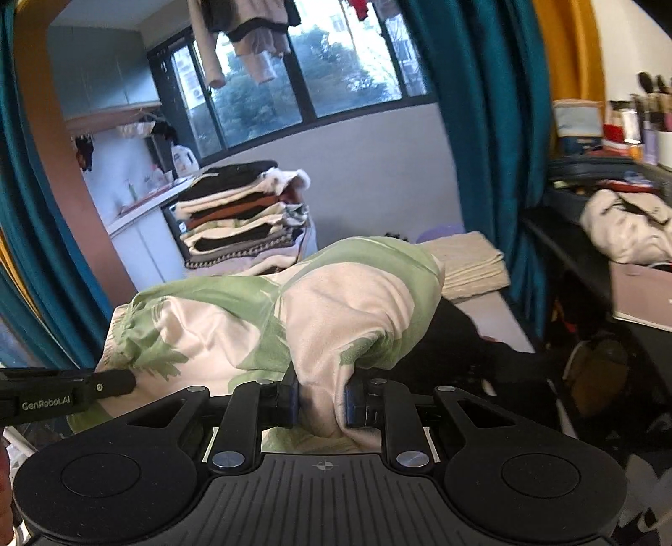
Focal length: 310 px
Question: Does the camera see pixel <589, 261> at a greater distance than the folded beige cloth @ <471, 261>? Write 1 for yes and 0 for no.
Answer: 0

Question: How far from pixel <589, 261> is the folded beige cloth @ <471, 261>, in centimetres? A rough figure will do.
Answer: 38 centimetres or so.

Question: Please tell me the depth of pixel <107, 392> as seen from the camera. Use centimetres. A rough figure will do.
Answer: 20 centimetres.

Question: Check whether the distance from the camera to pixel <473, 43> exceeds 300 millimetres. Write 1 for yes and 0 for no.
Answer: 1

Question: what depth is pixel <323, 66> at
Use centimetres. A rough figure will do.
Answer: It's 187 centimetres away.

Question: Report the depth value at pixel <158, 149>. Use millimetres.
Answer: Roughly 2361 millimetres from the viewpoint.

